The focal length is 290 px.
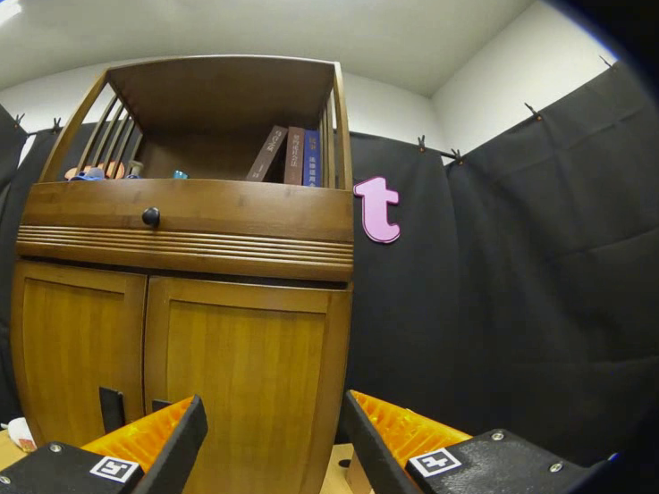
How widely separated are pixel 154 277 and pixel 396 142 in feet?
4.22

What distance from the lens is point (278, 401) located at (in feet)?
1.11

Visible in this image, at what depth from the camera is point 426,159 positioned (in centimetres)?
130.8

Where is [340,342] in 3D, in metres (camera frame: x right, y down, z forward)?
(0.019, 0.149, 0.376)

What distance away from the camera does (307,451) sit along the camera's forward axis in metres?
0.33

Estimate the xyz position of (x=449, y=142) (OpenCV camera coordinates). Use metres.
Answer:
(0.996, -0.939, 2.024)

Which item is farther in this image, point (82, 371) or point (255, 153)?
point (255, 153)

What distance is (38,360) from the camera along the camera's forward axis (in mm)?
245

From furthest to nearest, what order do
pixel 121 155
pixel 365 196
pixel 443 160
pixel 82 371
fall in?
1. pixel 443 160
2. pixel 365 196
3. pixel 121 155
4. pixel 82 371

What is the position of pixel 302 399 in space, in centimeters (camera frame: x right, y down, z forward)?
(-2.8, 24.1, 34.7)

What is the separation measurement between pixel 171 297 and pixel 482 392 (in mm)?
1105

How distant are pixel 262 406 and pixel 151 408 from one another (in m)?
0.17

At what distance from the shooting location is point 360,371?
942mm

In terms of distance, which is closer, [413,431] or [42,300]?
[413,431]

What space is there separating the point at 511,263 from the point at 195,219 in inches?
41.69

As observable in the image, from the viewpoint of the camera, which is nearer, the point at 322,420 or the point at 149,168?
the point at 322,420

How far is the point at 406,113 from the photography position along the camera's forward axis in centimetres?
210.5

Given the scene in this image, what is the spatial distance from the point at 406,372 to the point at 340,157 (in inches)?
35.28

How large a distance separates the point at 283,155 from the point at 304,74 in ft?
0.87

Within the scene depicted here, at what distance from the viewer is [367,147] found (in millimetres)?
1232

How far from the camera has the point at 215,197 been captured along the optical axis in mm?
390

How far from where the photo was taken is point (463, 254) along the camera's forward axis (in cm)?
115.4

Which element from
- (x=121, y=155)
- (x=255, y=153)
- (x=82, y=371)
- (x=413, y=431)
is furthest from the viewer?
(x=255, y=153)
